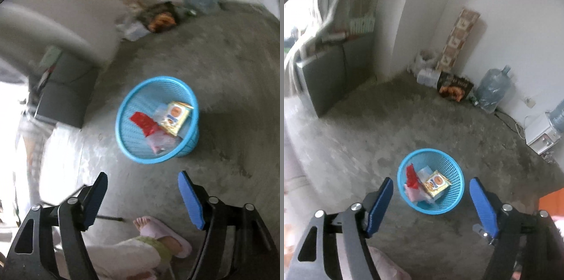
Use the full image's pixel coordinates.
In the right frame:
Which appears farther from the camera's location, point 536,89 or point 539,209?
point 536,89

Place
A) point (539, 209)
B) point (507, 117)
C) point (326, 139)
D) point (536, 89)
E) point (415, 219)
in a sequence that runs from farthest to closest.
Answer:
point (507, 117) → point (536, 89) → point (539, 209) → point (326, 139) → point (415, 219)

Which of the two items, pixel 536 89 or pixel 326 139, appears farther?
pixel 536 89

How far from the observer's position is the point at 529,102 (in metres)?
1.099

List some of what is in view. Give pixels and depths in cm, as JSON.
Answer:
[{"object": "blue basket", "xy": [453, 204], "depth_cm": 43.2}, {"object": "concrete floor", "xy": [363, 141], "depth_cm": 69.6}, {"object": "red wrapper", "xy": [412, 179], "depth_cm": 52.3}]

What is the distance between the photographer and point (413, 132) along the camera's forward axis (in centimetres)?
82.2

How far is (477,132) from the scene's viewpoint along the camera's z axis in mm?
999

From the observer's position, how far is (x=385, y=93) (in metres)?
0.951

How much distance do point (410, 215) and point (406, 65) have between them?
1221 millimetres

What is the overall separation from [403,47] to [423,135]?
2.504 ft

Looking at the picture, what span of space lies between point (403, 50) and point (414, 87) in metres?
0.352

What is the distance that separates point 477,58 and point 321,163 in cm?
150.2

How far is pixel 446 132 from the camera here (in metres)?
0.899

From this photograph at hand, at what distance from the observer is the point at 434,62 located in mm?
1161

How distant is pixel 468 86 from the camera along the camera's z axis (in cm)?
101.2

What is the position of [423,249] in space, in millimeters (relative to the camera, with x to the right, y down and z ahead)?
(-7, 496, 473)

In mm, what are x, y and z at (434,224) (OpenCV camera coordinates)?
(47, 395, 558)

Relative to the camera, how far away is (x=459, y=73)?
1303mm
